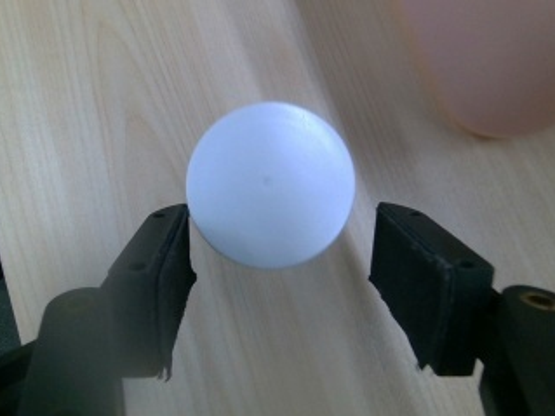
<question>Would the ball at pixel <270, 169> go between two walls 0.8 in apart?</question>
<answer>no</answer>
